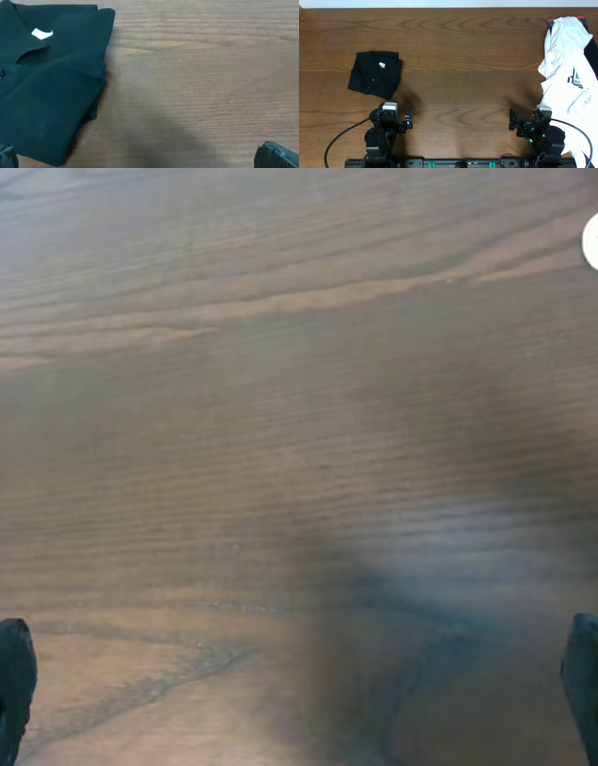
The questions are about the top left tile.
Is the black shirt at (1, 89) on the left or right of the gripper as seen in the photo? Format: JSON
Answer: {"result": "left"}
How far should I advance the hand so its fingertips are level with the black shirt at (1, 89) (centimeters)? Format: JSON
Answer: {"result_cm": 12.1}
